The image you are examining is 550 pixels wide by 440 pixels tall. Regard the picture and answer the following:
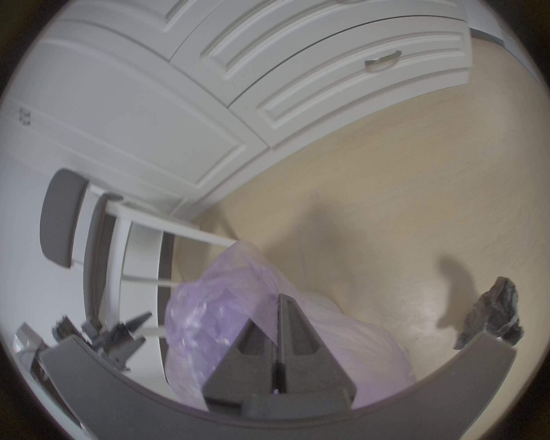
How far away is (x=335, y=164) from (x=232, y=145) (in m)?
0.315

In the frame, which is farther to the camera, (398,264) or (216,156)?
(216,156)

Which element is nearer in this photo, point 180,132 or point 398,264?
point 398,264

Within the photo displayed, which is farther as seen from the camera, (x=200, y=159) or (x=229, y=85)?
(x=200, y=159)

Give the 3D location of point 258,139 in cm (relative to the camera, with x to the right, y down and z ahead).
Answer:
(-5.0, -24.5, 41.7)

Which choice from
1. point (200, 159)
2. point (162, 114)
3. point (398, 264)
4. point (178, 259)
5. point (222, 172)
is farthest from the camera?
point (178, 259)

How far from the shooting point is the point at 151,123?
11.45 inches

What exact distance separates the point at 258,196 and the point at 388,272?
45.7 centimetres

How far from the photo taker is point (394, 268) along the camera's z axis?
240mm

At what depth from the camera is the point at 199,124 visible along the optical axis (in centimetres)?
33.8

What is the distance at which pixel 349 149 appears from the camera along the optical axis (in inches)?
14.68

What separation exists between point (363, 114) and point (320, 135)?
0.154 metres

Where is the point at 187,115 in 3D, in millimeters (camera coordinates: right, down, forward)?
(-227, -275, 303)

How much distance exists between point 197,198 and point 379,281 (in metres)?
0.739

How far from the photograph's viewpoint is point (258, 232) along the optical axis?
48.8 centimetres

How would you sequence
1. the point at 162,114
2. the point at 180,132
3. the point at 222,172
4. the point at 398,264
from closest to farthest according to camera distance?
the point at 398,264 → the point at 162,114 → the point at 180,132 → the point at 222,172

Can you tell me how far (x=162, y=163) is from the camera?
42.7cm

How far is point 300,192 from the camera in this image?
1.432 feet

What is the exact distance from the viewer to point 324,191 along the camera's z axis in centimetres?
38.7

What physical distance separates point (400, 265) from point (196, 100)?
0.583 meters

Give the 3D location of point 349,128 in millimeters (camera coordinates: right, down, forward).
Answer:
(231, -284, 387)

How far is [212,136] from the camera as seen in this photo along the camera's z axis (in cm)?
38.2

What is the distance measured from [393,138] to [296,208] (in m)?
0.335
